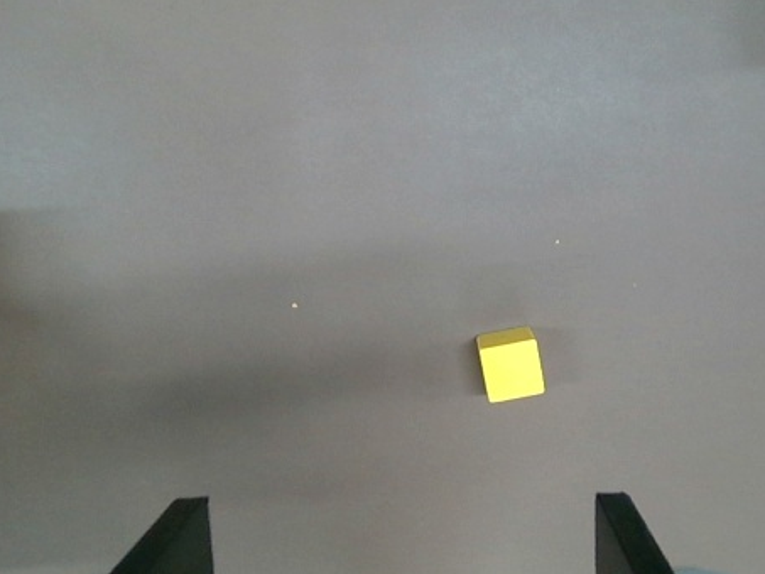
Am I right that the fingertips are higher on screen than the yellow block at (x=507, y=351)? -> No.
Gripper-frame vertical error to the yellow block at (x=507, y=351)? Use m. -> Down 0.056 metres.
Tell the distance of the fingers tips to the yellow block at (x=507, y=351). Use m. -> 0.400 metres.
